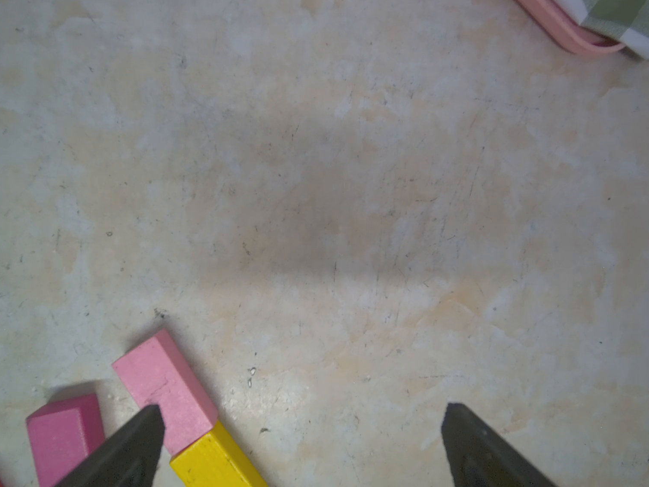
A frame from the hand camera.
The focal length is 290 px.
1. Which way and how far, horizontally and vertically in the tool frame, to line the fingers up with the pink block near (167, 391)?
7.7 cm to the left; 5.2 cm down
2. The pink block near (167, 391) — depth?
Around 15.9 cm
